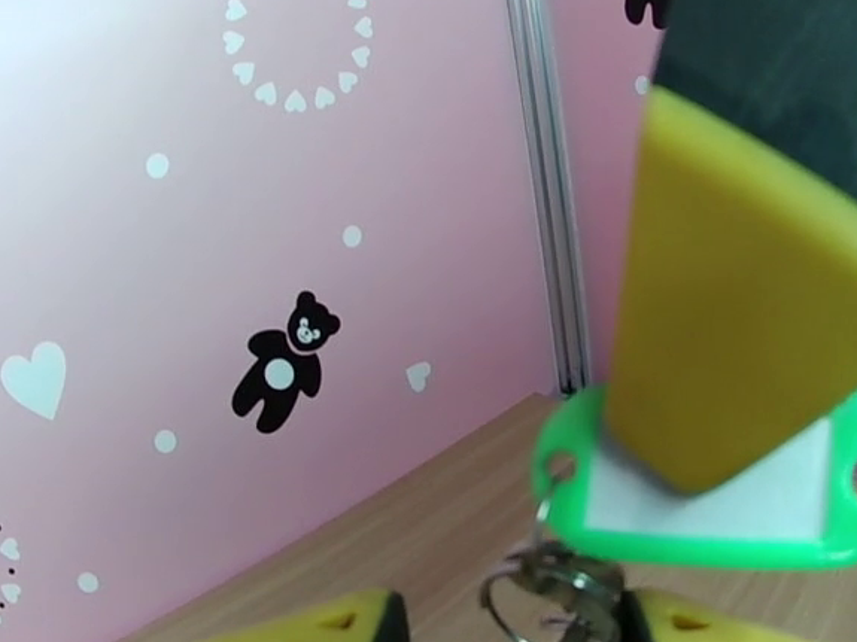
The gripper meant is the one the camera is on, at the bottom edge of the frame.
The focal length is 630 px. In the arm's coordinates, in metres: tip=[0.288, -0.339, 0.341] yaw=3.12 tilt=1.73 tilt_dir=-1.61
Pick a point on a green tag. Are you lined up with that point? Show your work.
Green tag: at (748, 519)
Where the gripper would land if lowered vertically: below the picture
Offset right in the picture ≈ 0.029 m
Offset up in the picture ≈ -0.015 m, ignoring height (the point only appears above the landing spot because of the viewpoint)
Picture right, in the arm's axes = (cos(yaw), sin(yaw)) = (cos(3.12), sin(3.12)) = (-1.000, 0.022)
Picture up, in the arm's axes = (-sin(yaw), cos(yaw)) = (-0.022, -1.000)
Move = offset right × picture right + offset up × picture up = 0.029 × (-1.000, 0.022) + (-0.015) × (-0.022, -1.000) = (-0.029, 0.016) m
New position = tip + move = (0.288, -0.339) + (-0.029, 0.016) = (0.259, -0.323) m
Distance to move = √((-0.029)² + 0.016²) = 0.033 m
Lined up (within 0.02 m)? 0.033 ≥ 0.02, so no
